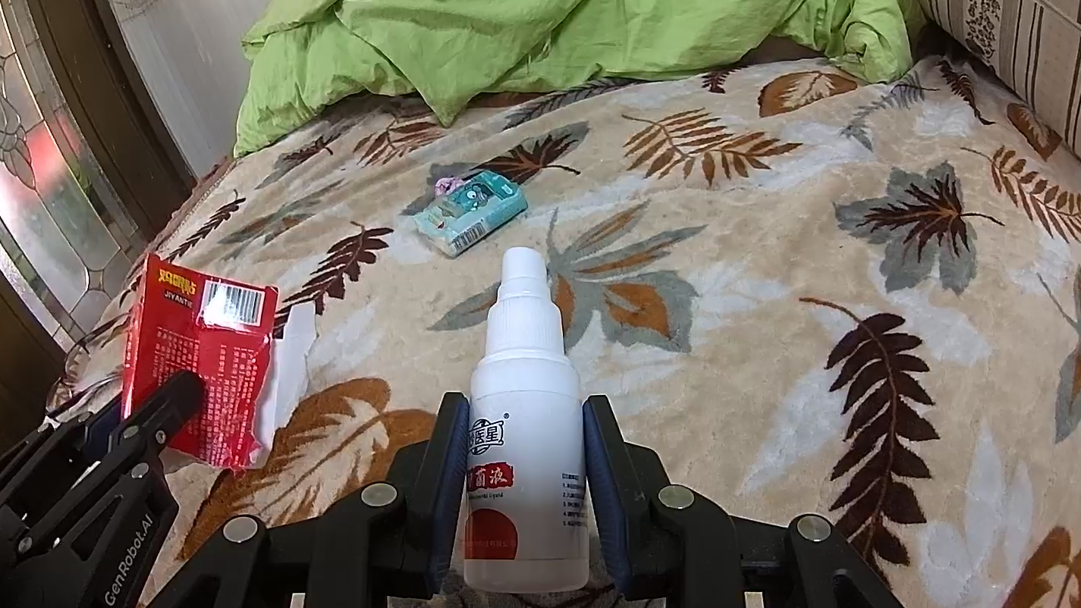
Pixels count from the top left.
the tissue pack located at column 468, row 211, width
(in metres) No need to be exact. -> It measures about 0.08 metres.
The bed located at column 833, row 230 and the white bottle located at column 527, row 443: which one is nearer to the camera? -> The white bottle is the nearer one.
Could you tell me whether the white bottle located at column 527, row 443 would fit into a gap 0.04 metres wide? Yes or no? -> Yes.
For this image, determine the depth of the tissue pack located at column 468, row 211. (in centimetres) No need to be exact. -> The depth is 34 centimetres.
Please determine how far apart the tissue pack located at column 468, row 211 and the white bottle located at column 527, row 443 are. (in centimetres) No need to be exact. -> The distance is about 26 centimetres.
